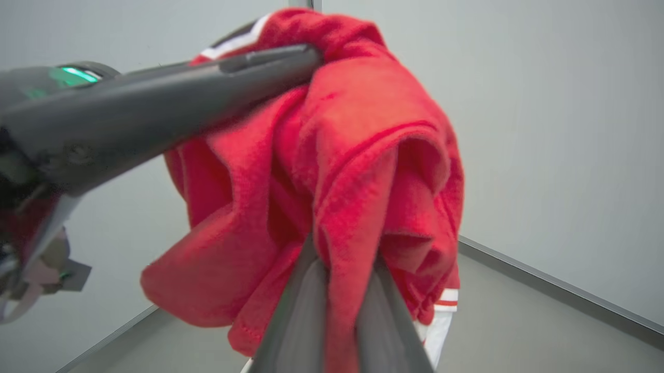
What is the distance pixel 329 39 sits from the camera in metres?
0.10

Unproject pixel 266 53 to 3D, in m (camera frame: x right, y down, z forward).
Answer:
(-0.023, -0.047, 0.090)

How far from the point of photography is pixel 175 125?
0.08 metres

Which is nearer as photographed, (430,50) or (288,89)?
(288,89)

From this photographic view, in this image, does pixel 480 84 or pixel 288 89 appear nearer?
pixel 288 89

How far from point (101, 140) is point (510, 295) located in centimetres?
77.0

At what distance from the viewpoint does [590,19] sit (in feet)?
1.07

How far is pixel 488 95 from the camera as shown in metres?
0.45

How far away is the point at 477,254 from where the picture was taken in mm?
621

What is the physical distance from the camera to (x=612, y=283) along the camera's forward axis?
45.0cm

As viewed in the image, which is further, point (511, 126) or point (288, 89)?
point (511, 126)

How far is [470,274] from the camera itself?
2.116ft

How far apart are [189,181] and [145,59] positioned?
0.42 meters

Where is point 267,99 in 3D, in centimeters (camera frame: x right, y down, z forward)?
(-2.3, -3.1, 9.3)

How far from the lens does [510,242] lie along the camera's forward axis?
0.55 m

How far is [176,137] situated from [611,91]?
53.9 cm

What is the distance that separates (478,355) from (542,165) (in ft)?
1.27
